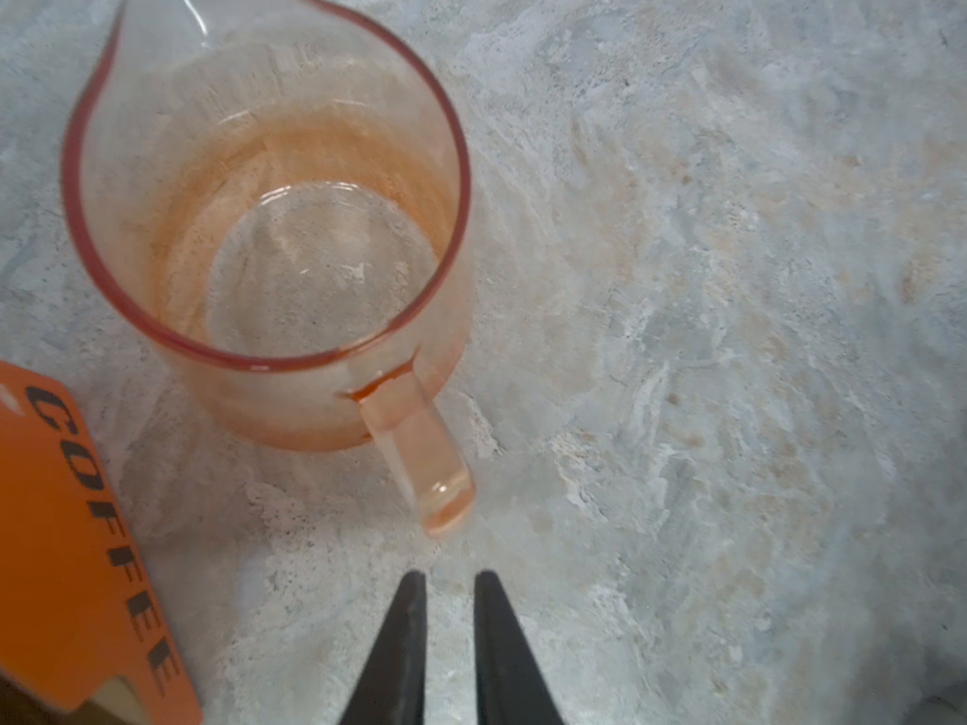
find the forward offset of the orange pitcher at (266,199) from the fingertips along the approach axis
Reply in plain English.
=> About 4.7 inches.
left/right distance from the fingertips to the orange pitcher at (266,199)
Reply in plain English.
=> 2.8 inches left or so.
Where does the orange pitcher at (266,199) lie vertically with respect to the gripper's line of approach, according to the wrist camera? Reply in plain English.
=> Estimate: 2.0 inches up.
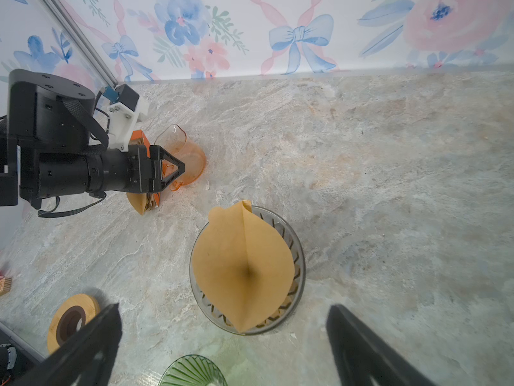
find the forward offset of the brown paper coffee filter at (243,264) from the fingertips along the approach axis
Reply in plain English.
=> About 5.3 inches.
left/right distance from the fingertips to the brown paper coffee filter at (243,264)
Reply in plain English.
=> 1.0 inches right or so.
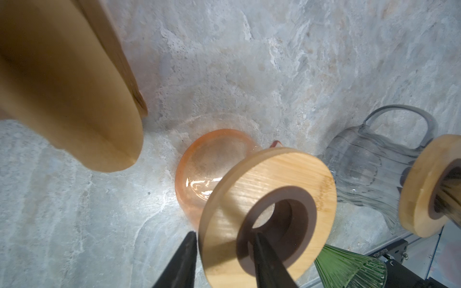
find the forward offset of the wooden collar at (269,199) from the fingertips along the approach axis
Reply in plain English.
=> About 0.3 inches.
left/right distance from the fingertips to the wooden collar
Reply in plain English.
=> 1.0 inches right or so.
